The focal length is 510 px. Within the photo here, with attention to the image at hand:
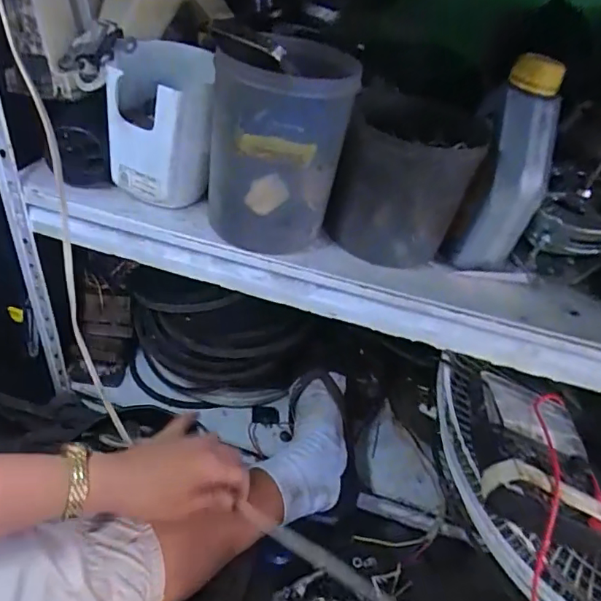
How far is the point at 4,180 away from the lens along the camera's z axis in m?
0.555

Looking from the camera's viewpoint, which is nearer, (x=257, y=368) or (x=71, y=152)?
(x=71, y=152)

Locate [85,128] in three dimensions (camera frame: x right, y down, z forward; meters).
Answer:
(-0.228, -0.183, 0.527)

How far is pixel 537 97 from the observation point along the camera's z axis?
477 millimetres

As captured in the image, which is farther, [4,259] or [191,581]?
[4,259]

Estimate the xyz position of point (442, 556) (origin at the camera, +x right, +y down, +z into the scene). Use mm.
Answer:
(199, 361, 738)

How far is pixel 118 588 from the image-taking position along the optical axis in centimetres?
40.8

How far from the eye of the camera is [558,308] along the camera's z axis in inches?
20.94

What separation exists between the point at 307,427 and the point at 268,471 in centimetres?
9.5

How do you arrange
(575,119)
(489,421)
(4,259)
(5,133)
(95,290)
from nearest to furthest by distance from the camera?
(489,421)
(5,133)
(575,119)
(4,259)
(95,290)

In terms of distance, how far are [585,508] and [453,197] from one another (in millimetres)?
283

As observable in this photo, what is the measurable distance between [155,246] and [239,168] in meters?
0.136

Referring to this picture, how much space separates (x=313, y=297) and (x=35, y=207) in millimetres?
332

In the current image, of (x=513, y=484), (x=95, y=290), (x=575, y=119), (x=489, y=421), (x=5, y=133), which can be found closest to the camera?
(x=513, y=484)

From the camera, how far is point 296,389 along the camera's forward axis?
74.3 centimetres

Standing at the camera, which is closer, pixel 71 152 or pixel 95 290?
pixel 71 152

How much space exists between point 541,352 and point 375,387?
33.3 cm

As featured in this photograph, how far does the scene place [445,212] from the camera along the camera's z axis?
504 millimetres

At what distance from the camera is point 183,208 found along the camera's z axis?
572 mm

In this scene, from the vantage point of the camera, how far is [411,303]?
51.2 centimetres

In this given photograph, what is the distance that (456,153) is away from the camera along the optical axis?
46.5cm

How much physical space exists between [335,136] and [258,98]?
81 millimetres

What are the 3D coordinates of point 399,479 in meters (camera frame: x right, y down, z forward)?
(0.139, 0.254, 0.737)
